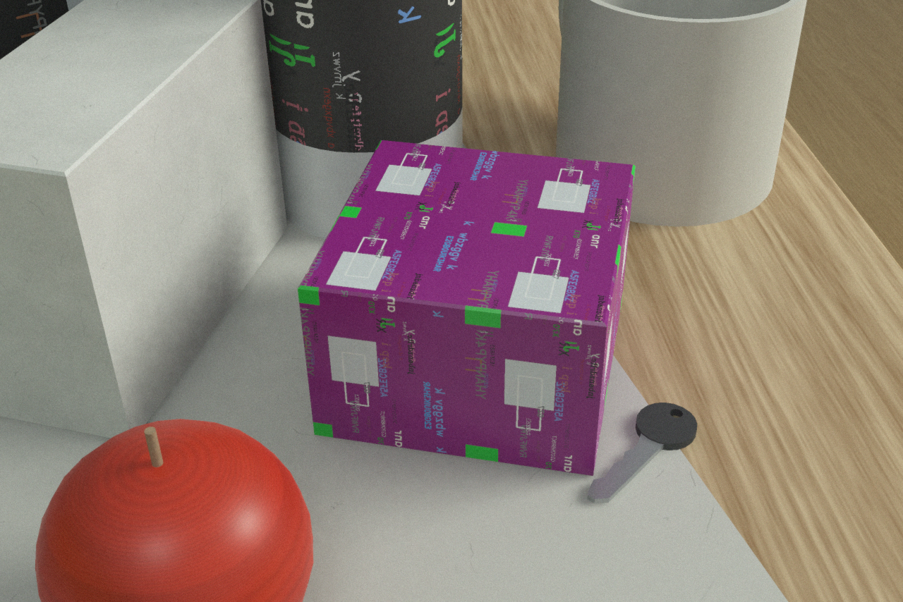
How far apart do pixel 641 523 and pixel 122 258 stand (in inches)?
6.56

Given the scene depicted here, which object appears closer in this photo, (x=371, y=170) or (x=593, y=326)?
(x=593, y=326)

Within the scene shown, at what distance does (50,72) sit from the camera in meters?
0.34

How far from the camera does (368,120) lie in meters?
0.40

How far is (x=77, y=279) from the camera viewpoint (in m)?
0.31

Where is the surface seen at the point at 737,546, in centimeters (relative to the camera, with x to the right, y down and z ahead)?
(7.9, 6.8, 31.0)

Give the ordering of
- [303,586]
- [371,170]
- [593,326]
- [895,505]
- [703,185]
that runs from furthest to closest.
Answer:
[703,185], [371,170], [895,505], [593,326], [303,586]

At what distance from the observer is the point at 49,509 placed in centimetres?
25.9

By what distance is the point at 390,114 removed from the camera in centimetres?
40.2

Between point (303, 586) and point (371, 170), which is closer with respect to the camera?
point (303, 586)

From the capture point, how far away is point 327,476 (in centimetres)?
33.3

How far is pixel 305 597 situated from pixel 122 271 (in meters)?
0.11

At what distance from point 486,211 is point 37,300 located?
0.439 feet

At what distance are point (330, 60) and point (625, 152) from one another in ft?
0.39

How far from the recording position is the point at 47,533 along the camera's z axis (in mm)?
253

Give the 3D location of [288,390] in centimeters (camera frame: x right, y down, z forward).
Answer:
(-5.3, 2.9, 36.5)

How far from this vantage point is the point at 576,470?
1.086ft

